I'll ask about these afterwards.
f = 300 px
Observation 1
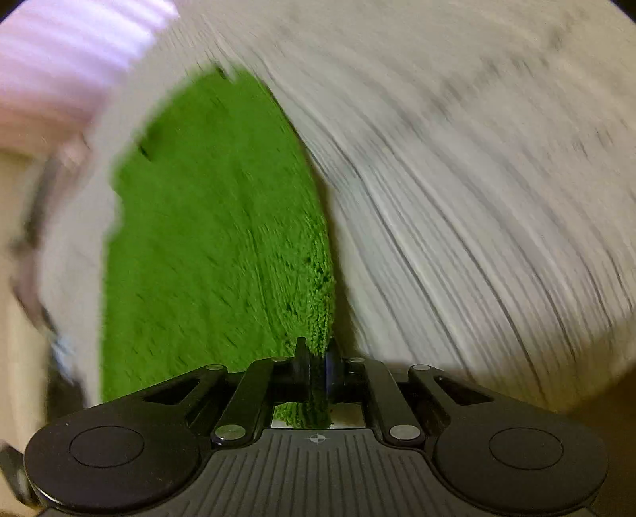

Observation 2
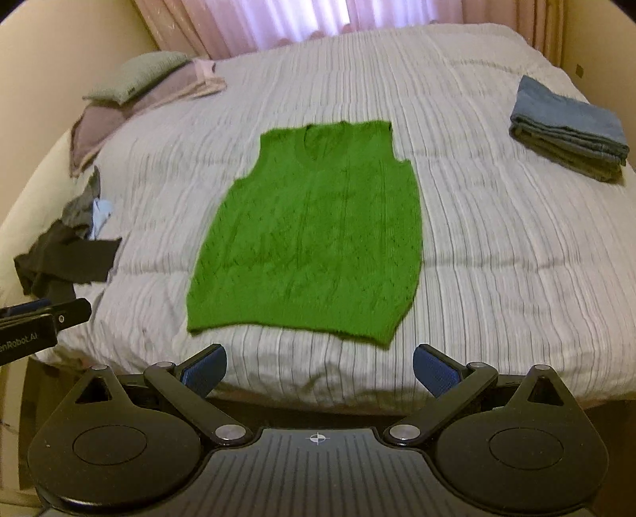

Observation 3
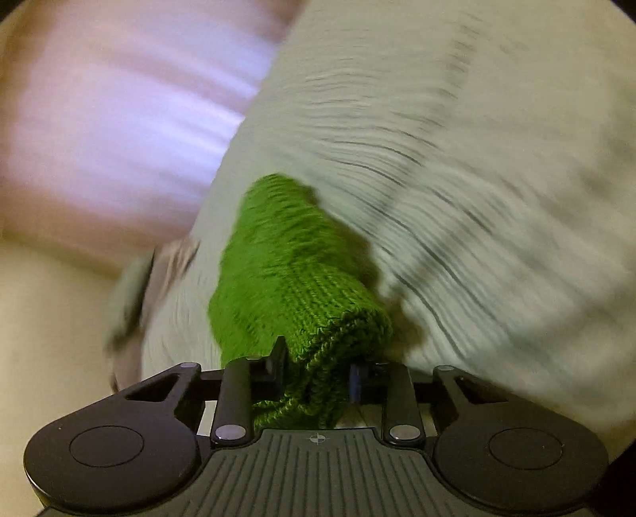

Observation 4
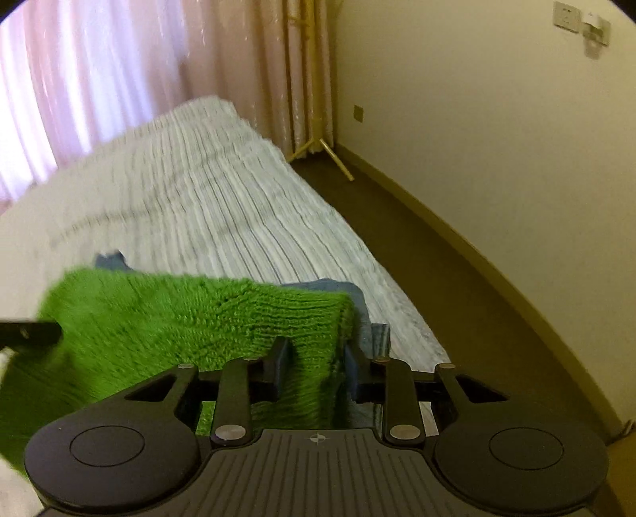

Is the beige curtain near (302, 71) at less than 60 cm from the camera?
no
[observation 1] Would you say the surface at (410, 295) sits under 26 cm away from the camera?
yes
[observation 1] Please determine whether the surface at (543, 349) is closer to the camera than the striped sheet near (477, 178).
yes
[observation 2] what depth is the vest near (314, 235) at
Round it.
51 cm
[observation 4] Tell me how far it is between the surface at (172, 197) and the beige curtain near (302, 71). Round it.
124 cm
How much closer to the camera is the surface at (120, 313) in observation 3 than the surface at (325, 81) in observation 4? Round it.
37 cm
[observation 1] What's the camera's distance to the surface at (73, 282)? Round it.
59 cm
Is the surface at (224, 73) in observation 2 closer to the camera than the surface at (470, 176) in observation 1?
no
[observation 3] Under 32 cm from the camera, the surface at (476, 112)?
yes
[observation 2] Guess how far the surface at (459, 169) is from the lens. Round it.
55 cm
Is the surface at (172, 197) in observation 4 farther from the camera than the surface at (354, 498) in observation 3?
yes
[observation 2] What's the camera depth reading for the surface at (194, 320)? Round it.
48 cm
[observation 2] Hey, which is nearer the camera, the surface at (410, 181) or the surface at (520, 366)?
the surface at (520, 366)
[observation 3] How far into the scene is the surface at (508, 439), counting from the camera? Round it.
5 cm
